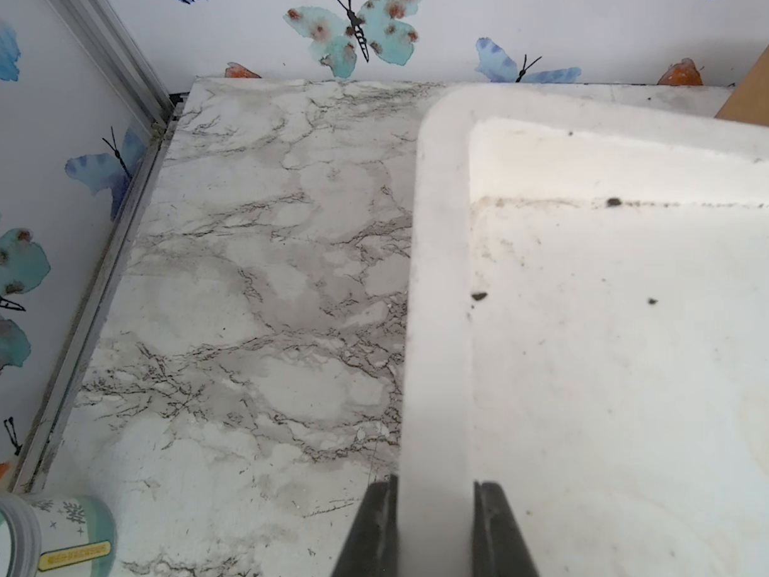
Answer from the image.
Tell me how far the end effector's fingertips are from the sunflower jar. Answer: ~299mm
